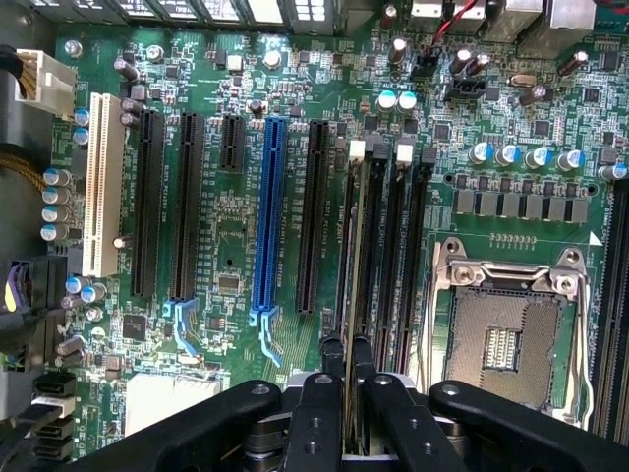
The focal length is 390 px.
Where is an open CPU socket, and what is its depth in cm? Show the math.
Position in the image: (505, 333)
Endpoints: (424, 304), (587, 339)
Span in the image = sqrt((587 - 424)^2 + (339 - 304)^2) = 167 px
True span ≈ 7.6 cm
Distance from the camera = focal length * true span / span in the image = 390 * 7.6 / 167 = 17.7 cm
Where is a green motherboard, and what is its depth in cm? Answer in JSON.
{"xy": [226, 296], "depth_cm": 19.3}
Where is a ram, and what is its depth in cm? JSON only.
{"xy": [352, 256], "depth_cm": 18.5}
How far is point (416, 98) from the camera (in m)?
0.18
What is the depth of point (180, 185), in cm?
18.3
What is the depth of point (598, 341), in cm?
18.1
